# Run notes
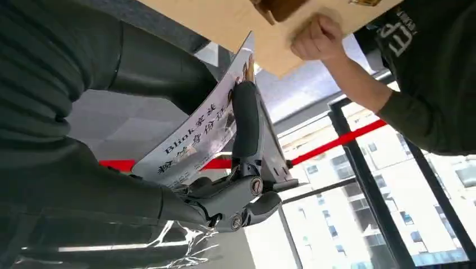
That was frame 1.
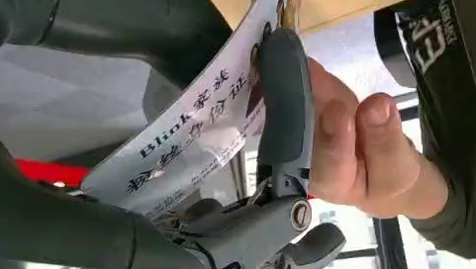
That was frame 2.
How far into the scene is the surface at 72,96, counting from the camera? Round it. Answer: 2.4 m.
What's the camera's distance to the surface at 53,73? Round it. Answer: 2.2 m.
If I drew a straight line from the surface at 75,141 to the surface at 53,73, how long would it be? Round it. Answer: 1.1 m.
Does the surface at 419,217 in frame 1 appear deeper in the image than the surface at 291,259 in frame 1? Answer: No.
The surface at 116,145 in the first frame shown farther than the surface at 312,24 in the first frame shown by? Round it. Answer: 2.0 m.
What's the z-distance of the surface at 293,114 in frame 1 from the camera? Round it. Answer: 3.4 m.
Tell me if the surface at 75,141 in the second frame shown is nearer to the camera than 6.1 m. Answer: Yes.
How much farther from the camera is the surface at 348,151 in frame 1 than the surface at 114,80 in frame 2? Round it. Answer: 0.7 m.
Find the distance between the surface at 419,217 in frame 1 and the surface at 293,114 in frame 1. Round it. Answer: 1.8 m.
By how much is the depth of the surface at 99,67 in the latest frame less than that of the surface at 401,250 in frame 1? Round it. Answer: 0.3 m.
